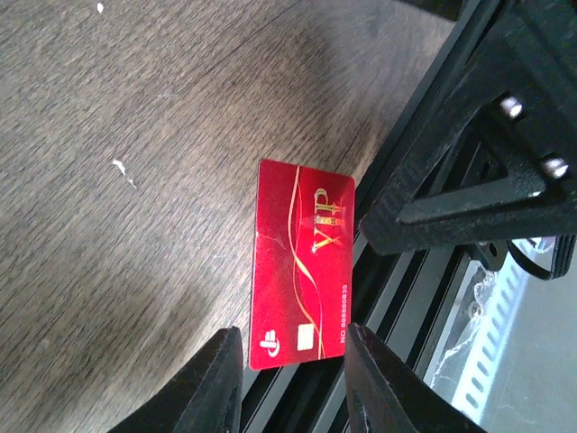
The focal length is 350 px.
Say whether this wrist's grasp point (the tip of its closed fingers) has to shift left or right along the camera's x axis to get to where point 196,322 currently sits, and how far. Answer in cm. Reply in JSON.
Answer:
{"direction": "left", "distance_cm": 3.5}

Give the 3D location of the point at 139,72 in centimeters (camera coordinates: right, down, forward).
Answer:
(-5.3, -5.1, 12.0)

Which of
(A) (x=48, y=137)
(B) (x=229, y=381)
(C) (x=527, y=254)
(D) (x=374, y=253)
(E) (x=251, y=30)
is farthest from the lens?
(C) (x=527, y=254)

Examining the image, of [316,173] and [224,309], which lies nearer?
[224,309]

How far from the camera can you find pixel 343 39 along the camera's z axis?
0.176 metres

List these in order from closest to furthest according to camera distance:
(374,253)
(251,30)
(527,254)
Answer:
1. (251,30)
2. (374,253)
3. (527,254)

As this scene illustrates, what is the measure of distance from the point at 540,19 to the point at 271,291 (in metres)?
0.122

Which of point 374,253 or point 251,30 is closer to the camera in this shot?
point 251,30

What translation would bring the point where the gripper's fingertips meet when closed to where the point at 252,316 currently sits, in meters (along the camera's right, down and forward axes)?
(-0.016, 0.004, 0.046)

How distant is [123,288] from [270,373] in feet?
0.228

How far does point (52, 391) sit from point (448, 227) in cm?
13.5

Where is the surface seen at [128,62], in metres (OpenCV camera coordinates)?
(-0.056, -0.053, 0.119)

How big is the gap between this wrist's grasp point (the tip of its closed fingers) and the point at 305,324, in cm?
6.1

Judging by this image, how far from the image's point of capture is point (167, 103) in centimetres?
12.6

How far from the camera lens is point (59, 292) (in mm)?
105

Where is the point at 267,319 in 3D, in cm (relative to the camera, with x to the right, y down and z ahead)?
(-1.0, 4.1, 14.5)

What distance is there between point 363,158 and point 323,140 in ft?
0.089

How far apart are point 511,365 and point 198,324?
0.236 meters

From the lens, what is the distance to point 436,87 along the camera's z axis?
221 millimetres

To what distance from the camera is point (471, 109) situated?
0.104m

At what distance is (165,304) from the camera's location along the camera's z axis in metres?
0.123

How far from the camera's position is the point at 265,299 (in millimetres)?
145

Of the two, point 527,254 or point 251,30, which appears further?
point 527,254

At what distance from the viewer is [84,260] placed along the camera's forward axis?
0.109 metres

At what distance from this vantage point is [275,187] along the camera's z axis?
0.150m

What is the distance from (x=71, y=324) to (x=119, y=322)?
1.3cm

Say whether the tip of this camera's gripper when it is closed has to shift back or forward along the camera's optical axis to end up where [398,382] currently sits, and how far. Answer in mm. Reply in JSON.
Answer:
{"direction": "back", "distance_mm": 32}
